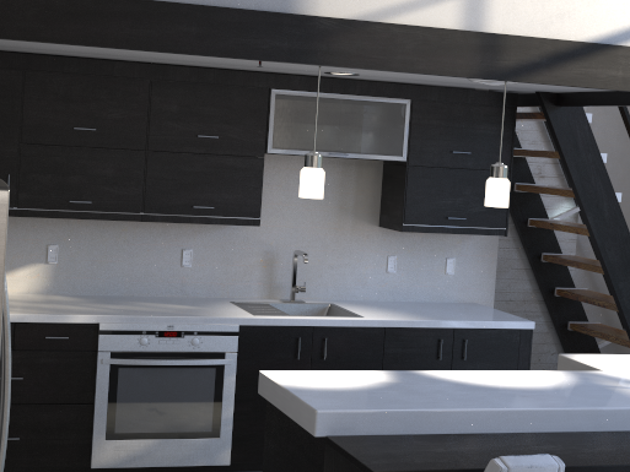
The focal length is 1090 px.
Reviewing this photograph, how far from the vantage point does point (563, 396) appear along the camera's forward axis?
444cm

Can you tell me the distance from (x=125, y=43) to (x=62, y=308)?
231 cm

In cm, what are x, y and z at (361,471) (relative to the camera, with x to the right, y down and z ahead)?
(16, 83, 395)

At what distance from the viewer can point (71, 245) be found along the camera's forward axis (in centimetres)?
637

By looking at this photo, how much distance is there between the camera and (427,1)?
4488mm

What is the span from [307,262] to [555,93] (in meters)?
1.84

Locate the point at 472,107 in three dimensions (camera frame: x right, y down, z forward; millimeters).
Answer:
(971, -805, 6869)

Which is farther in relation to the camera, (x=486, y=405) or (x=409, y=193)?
(x=409, y=193)

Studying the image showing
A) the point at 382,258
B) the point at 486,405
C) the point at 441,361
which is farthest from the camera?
the point at 382,258

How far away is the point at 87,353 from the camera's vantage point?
5801 millimetres

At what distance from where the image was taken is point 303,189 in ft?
14.6

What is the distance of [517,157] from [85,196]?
10.6 feet

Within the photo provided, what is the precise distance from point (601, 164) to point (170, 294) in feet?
9.18

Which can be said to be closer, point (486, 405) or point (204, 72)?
point (486, 405)

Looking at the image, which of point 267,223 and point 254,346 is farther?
point 267,223

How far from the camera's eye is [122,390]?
19.2 ft

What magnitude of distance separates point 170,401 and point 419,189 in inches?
80.3

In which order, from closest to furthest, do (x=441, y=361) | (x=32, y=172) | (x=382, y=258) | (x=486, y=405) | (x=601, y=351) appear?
(x=486, y=405), (x=32, y=172), (x=441, y=361), (x=382, y=258), (x=601, y=351)

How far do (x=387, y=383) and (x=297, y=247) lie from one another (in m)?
2.58

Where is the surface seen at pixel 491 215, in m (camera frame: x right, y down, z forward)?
(1.10, -0.14, 7.00)

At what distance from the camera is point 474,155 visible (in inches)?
272

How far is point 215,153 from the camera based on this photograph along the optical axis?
6.29m

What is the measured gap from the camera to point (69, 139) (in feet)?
19.6
